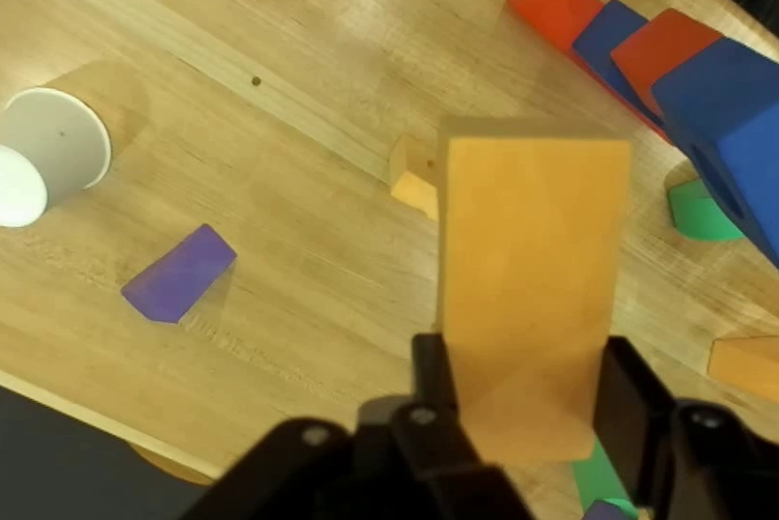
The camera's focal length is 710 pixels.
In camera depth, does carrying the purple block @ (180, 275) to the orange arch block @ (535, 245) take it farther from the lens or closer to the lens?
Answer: closer
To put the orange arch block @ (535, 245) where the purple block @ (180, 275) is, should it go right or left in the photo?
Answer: left
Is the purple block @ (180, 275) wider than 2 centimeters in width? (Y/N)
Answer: Y
